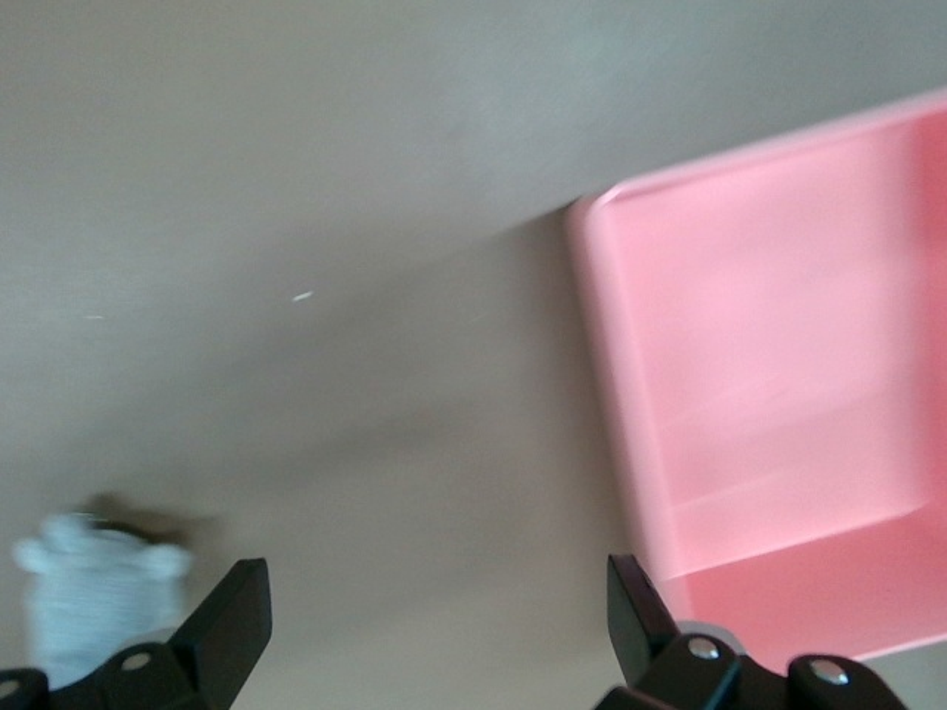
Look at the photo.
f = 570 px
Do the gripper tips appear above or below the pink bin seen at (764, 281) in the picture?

below

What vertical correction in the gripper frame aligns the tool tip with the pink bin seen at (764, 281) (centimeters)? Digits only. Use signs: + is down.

-8.4

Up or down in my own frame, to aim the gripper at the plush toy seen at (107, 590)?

down

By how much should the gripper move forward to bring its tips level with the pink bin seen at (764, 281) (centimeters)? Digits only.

22.6

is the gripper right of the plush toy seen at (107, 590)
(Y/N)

Y

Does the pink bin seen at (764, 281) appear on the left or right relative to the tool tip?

right

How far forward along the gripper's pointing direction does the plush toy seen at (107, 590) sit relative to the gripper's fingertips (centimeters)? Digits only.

21.9

